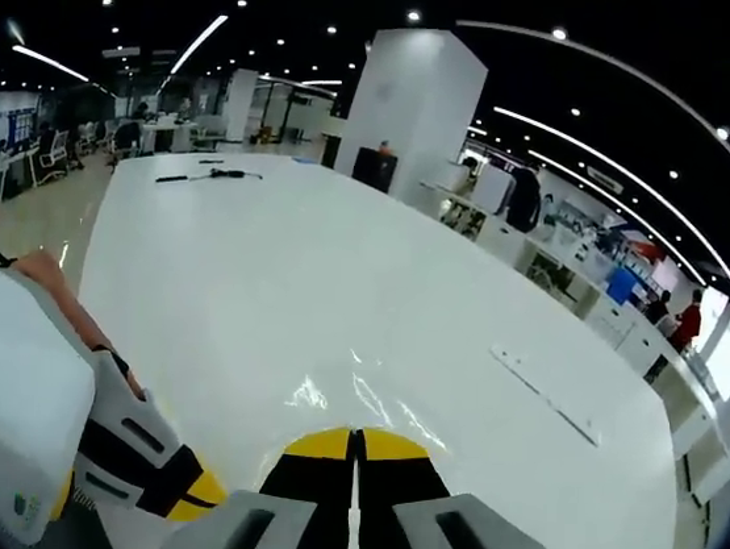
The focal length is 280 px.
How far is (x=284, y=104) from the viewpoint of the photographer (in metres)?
5.198

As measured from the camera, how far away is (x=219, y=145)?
4433 mm

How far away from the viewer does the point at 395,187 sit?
2.556 metres

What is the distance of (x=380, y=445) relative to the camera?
0.081 meters

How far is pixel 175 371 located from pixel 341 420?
188 millimetres

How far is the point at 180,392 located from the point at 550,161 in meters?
6.579

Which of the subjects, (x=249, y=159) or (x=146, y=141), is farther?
(x=146, y=141)

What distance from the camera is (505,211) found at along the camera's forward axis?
2.266 metres

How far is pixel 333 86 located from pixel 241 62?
214.7cm

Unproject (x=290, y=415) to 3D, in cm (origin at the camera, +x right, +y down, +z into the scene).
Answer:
(-7.5, 14.1, 24.6)

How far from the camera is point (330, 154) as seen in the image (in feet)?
10.040

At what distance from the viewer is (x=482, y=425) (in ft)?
0.973

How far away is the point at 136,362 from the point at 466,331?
1.685 feet

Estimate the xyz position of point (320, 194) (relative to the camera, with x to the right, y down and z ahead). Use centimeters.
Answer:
(-16.1, -29.4, 97.6)

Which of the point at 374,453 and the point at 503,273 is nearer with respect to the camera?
the point at 374,453

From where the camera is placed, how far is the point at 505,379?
0.389 m

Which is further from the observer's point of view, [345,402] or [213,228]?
[213,228]

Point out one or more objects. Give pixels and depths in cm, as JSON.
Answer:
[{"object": "white pillar", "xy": [413, 100], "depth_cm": 227.6}, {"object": "thin white strip", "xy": [545, 394], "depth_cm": 37.8}, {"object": "bag", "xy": [361, 396], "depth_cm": 29.5}]
